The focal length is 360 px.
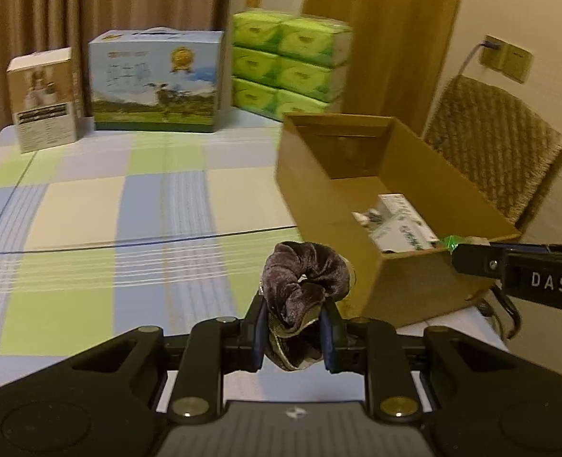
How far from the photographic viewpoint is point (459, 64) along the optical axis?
89.7 cm

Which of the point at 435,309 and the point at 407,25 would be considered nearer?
the point at 435,309

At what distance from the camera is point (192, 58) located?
0.621m

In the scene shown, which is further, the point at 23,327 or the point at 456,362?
the point at 23,327

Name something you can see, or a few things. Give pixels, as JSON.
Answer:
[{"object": "purple hair tie", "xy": [302, 282]}]

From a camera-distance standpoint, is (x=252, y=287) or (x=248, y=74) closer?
(x=252, y=287)

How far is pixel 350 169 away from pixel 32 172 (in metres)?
0.598

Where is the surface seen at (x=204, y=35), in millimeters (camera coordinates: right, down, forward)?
(-160, -393, 646)

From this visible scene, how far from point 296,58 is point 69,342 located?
665 millimetres

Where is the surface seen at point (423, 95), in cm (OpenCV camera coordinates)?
(44.8, -42.1, 101.4)

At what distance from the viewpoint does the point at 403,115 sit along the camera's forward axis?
40.94 inches

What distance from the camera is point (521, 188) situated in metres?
0.706

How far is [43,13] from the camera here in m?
1.012

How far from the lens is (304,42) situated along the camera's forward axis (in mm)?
666

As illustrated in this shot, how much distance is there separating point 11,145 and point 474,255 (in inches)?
33.06

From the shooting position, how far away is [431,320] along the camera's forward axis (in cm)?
41.2

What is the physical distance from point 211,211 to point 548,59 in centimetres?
85.1

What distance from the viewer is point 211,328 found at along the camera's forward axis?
0.324 ft
